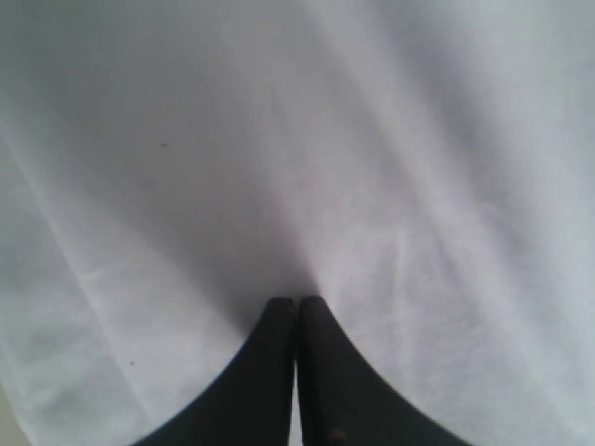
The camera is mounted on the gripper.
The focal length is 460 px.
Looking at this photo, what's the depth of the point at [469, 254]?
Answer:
11.3cm
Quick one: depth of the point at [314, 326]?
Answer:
9.9cm
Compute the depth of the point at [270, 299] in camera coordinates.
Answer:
11.6cm
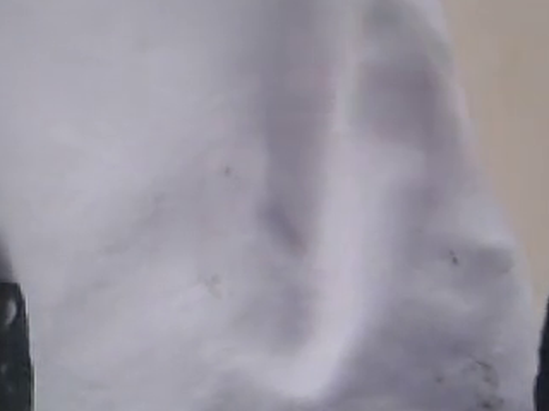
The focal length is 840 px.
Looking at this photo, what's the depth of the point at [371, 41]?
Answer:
14.1cm
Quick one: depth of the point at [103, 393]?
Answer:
14.0cm
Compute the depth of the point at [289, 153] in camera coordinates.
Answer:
14.1cm
